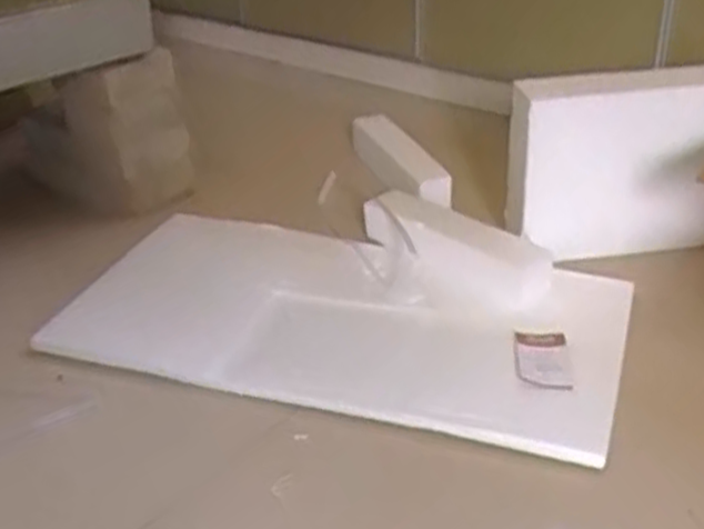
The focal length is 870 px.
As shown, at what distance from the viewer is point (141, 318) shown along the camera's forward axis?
928 mm

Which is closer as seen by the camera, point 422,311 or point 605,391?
point 605,391

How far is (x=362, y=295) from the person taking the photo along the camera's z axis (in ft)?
3.111

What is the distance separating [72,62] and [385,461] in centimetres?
62.6

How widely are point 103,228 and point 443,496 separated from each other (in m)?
0.814

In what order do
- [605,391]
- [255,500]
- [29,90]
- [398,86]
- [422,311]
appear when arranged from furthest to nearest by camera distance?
[398,86]
[29,90]
[422,311]
[605,391]
[255,500]

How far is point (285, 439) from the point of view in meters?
0.761

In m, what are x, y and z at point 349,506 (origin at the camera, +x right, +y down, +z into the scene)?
(-0.002, 0.190, 0.681)

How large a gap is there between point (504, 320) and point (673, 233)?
0.921 feet

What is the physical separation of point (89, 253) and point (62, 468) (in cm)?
66.4

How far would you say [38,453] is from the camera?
0.769 metres

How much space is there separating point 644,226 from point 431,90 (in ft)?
1.887

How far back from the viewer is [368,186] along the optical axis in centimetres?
113.0

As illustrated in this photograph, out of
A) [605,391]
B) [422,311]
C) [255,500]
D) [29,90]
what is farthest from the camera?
[29,90]

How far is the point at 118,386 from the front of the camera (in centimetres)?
82.9

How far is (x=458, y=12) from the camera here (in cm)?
140.7

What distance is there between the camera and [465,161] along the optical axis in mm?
1533

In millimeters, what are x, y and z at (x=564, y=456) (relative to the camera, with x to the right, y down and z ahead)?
(176, 158, 713)

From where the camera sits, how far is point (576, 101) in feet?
3.003

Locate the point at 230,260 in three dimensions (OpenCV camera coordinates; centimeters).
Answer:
(-14.0, -0.4, 100.8)

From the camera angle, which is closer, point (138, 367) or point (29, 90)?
point (138, 367)

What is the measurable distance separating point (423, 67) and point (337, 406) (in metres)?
0.832

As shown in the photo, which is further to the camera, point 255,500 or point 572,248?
point 572,248
